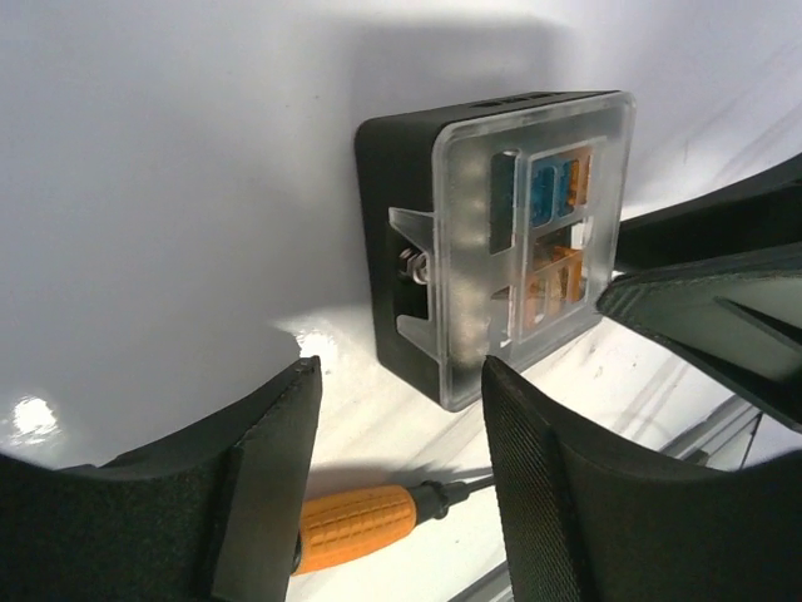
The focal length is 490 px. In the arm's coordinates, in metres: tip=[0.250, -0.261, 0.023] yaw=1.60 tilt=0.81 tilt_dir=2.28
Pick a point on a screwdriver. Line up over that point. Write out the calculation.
Screwdriver: pixel (346, 526)
Where the gripper would land: (350, 342)
Error right in the image ≈ -0.017 m
Error up in the image ≈ -0.056 m
Image right, in the arm's axes = (cos(yaw), sin(yaw)) = (cos(1.60), sin(1.60)) = (-0.029, 1.000)
Image up, in the arm's axes = (-sin(yaw), cos(yaw)) = (-1.000, -0.029)
Move = error right · image right + error up · image up = -0.017 · (-0.029, 1.000) + (-0.056) · (-1.000, -0.029) = (0.056, -0.015) m
Target = tip + move = (0.250, -0.261) + (0.056, -0.015) = (0.306, -0.276) m
Length of the move = √(0.056² + (-0.015)²) = 0.058 m
Lined up before moving (within 0.02 m)? 0.058 ≥ 0.02, so no
